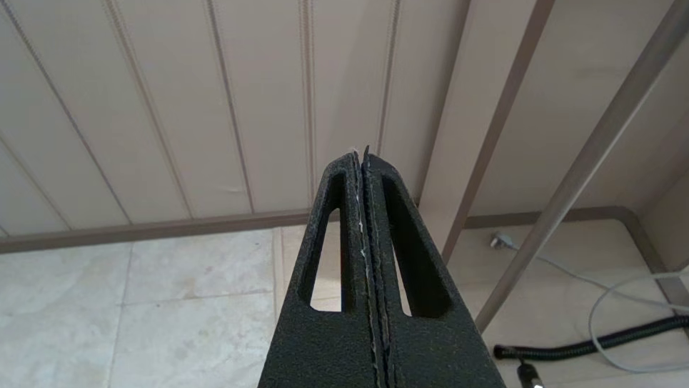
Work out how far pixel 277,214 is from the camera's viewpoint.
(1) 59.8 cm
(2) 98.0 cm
2

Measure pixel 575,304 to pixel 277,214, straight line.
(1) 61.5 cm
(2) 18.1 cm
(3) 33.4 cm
1

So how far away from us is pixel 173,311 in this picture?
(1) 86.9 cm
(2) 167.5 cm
1

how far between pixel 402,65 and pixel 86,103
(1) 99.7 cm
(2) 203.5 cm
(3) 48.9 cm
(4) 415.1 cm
3

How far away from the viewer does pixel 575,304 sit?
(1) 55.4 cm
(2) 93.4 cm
2

